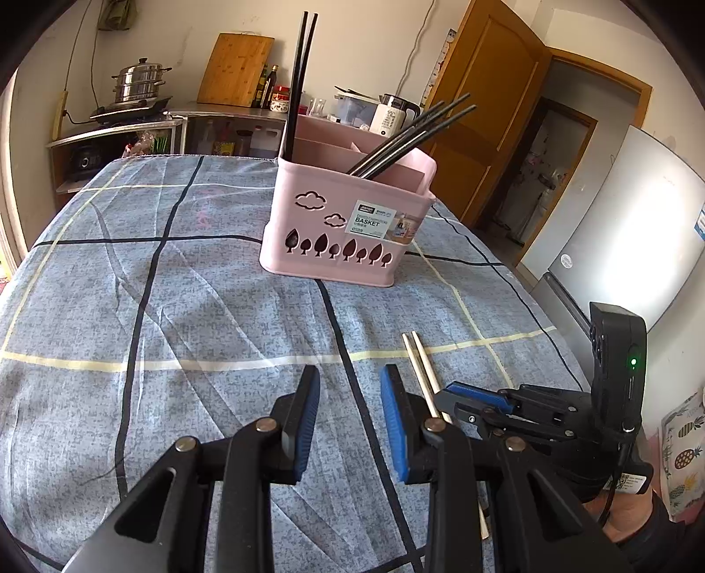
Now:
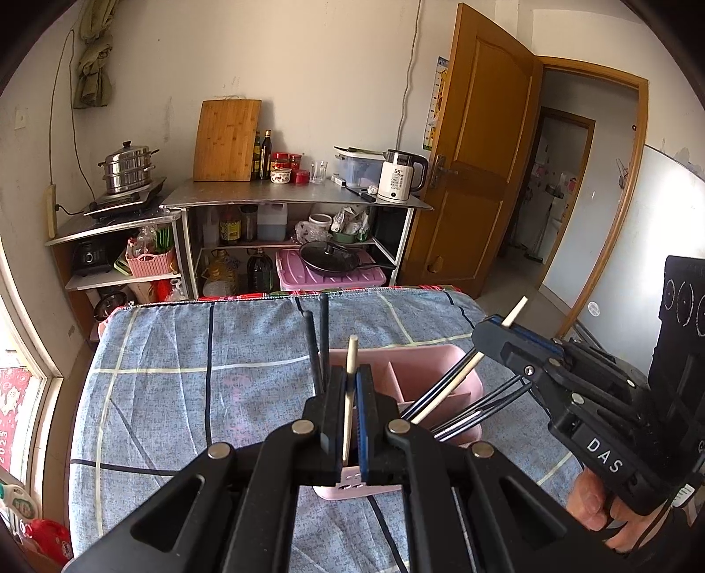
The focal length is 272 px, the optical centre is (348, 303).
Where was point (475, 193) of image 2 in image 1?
[463, 152]
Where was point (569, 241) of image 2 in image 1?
[553, 226]
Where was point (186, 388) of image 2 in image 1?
[164, 194]
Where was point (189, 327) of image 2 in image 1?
[179, 164]
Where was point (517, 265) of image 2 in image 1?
[498, 241]
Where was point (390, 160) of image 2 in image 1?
[385, 102]
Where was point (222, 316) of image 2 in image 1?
[210, 161]
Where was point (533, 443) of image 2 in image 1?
[500, 303]
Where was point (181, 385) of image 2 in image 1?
[160, 192]
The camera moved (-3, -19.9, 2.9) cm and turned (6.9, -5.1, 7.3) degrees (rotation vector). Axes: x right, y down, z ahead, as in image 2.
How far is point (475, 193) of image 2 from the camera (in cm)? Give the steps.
In image 1: (463, 152)
Lens distortion: too large to triangulate
Depth ≈ 136.3 cm
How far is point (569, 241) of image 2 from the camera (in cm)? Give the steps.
In image 1: (553, 226)
Lens distortion: too large to triangulate
Depth ≈ 196.6 cm
